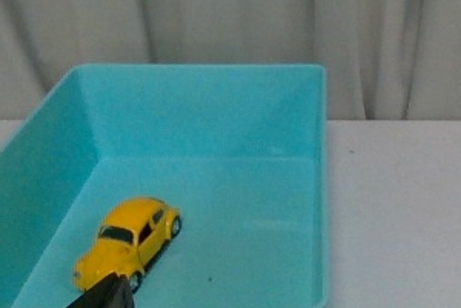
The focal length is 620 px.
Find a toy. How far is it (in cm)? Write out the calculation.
Pixel: (139, 228)
Endpoints: (99, 228), (150, 265)
Apparent span = √((150 − 99)² + (265 − 228)²) = 63 px
Real span ≈ 4.7 cm
Distance = focal length × real span / apparent span = 620 × 4.7 / 63 = 46.3 cm
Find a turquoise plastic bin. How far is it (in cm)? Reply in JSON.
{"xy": [208, 297], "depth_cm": 44.8}
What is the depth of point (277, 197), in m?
0.561
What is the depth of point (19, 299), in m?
0.447
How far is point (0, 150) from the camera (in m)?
0.447
